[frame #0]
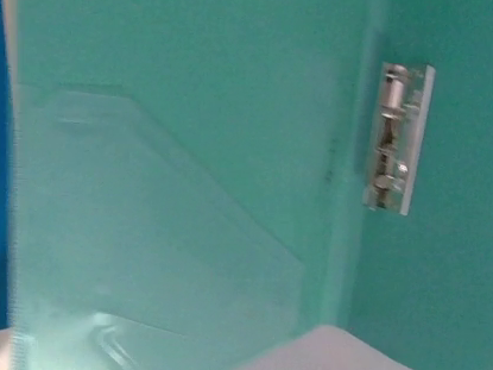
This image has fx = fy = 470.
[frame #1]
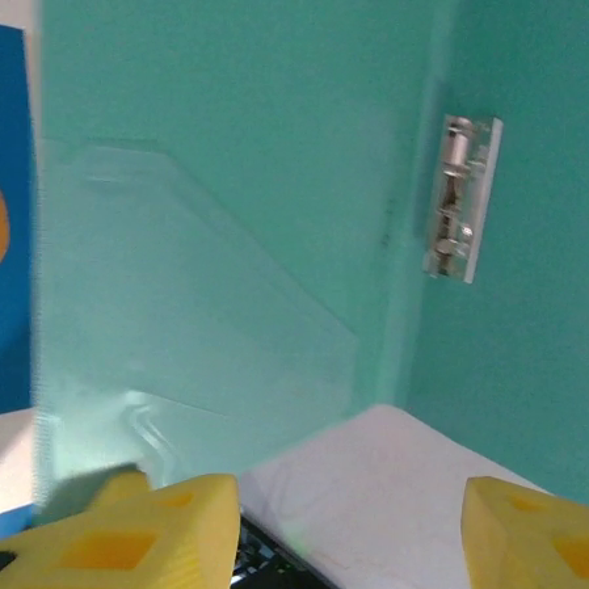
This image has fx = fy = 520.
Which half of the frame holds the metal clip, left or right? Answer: Right
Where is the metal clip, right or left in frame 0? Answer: Right
